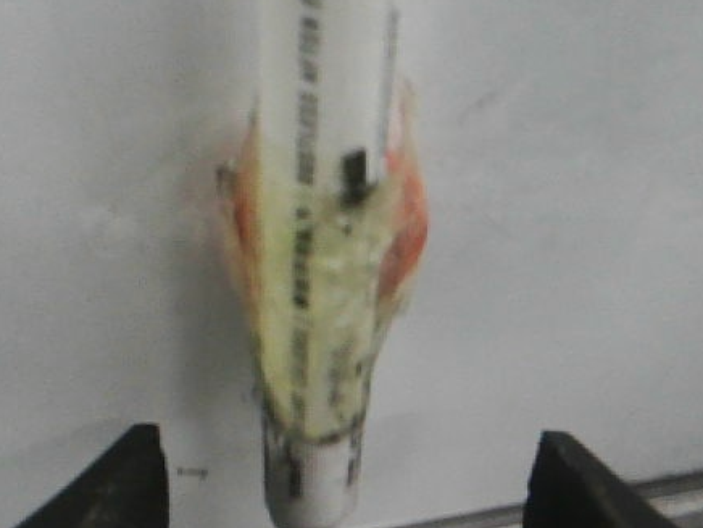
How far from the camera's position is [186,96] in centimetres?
10.2

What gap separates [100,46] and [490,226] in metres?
0.07

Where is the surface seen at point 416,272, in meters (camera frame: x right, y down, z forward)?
(0.011, 0.001, 0.129)

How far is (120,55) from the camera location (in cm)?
9.7

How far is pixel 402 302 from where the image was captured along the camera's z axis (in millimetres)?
130

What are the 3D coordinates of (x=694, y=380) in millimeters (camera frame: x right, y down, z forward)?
(73, 25, 170)

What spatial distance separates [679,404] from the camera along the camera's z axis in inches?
6.84

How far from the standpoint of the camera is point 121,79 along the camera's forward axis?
9.8 cm

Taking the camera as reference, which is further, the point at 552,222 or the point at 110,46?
the point at 552,222

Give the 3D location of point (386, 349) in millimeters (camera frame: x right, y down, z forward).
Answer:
(6, 15, 137)

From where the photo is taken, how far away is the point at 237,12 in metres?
0.10

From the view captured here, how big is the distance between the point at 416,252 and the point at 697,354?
0.255 feet

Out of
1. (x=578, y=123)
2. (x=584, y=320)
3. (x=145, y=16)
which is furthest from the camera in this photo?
(x=584, y=320)

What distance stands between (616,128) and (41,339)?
0.307 feet

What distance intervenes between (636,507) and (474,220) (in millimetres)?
52

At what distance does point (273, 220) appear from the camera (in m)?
0.09

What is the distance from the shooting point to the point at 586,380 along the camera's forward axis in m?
0.16

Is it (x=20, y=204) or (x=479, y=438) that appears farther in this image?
(x=479, y=438)

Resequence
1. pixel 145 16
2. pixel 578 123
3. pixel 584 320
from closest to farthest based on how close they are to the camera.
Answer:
pixel 145 16, pixel 578 123, pixel 584 320

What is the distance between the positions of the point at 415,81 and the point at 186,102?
0.105 ft

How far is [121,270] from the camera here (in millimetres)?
113

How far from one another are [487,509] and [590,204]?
0.07 metres

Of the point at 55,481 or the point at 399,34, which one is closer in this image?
the point at 399,34
